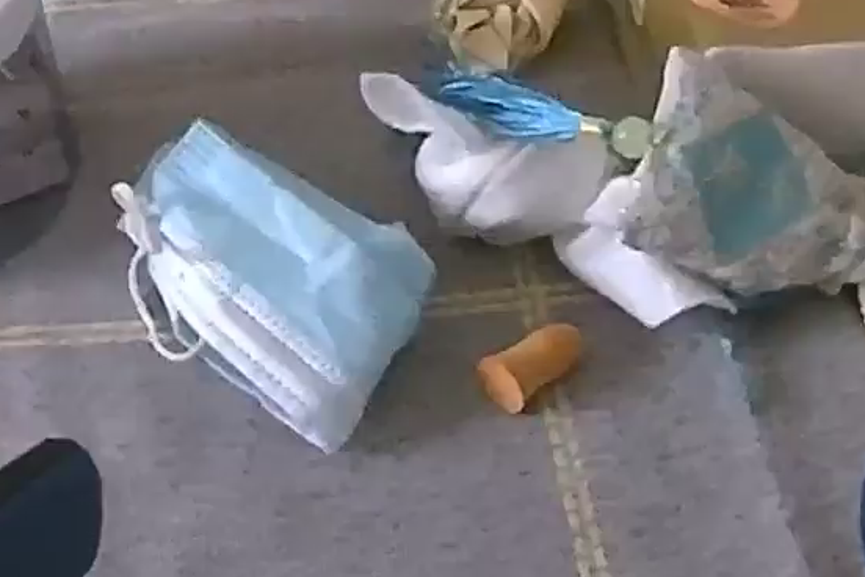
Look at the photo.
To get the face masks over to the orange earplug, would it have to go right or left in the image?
right
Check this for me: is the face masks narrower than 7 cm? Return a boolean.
true
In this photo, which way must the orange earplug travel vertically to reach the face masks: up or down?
up
